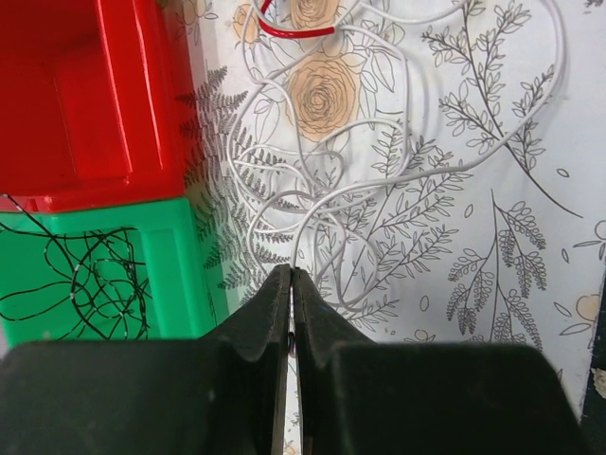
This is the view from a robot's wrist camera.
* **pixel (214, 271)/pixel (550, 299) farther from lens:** Pixel (214, 271).
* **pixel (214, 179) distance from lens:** 22.7 cm.
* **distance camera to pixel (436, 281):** 16.4 cm.
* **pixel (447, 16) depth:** 13.7 cm.
